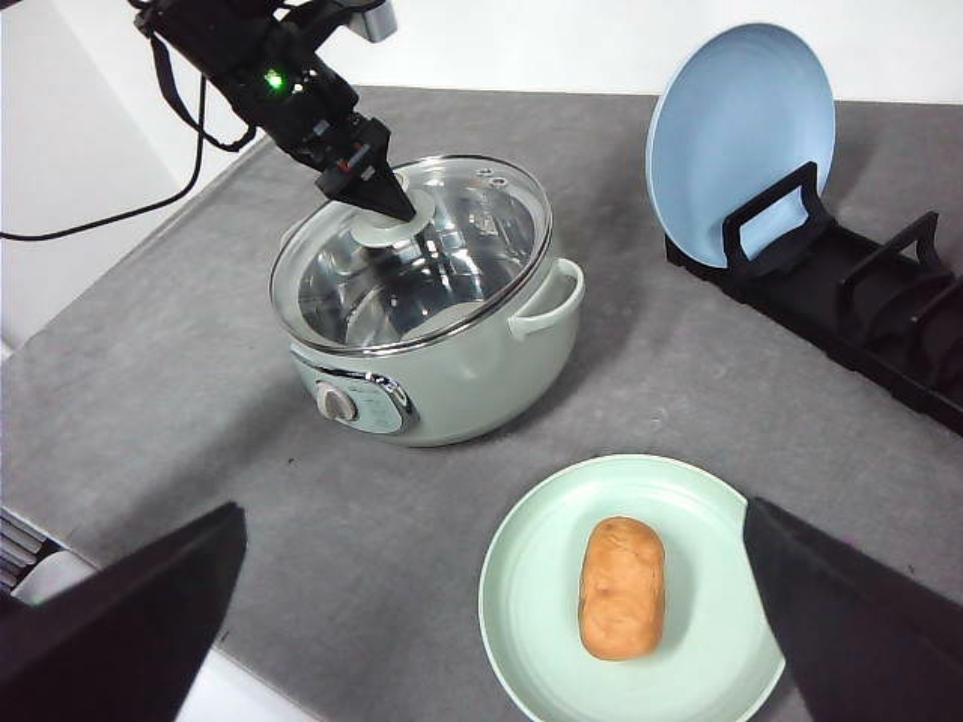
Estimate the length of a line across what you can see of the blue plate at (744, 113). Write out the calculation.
Physical size ≈ 19.1 cm
Edges: (653, 204), (823, 69)
Size in the image = sqrt((823 - 653)^2 + (204 - 69)^2) = 217 px
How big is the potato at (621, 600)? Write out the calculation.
Physical size ≈ 8.5 cm
Edges: (621, 518), (621, 659)
Size in the image = 659 - 518 = 141 px
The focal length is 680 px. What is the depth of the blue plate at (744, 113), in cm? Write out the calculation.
Depth = focal length * physical size / size in the image = 680 * 19.1 / 217 = 59.9 cm
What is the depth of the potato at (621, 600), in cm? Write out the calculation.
Depth = focal length * physical size / size in the image = 680 * 8.5 / 141 = 41.0 cm
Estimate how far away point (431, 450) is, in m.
0.586
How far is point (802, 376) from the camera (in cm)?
54.4
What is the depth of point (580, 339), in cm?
63.0
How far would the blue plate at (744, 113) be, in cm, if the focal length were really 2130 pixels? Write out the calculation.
Depth = focal length * physical size / size in the image = 2130 * 19.1 / 217 = 187.5 cm
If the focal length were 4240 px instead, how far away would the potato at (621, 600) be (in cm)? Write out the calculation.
Depth = focal length * physical size / size in the image = 4240 * 8.5 / 141 = 255.6 cm
